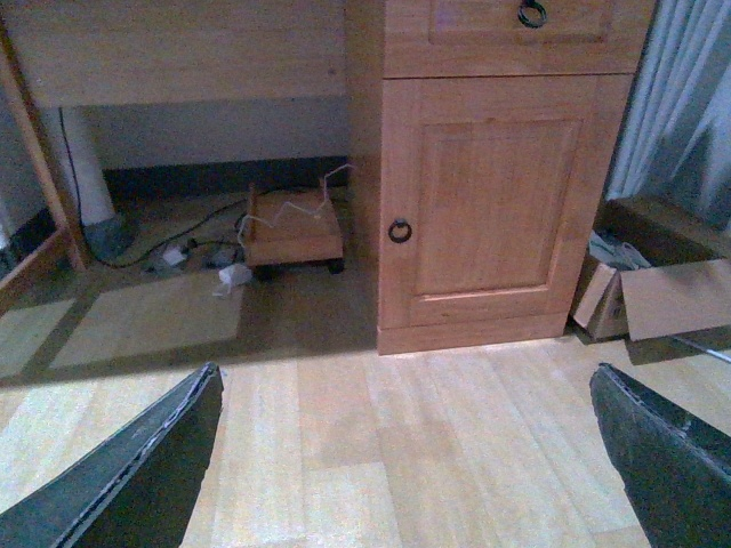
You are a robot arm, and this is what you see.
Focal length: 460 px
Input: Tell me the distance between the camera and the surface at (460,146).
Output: ~28.9 in
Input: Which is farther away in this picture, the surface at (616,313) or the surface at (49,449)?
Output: The surface at (616,313)
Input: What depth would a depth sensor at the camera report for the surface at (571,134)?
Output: ~29.5 in
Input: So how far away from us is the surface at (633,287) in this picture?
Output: ~32.3 in
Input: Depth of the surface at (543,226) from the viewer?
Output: ~32.7 in
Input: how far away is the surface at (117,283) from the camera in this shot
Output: ~47.9 in
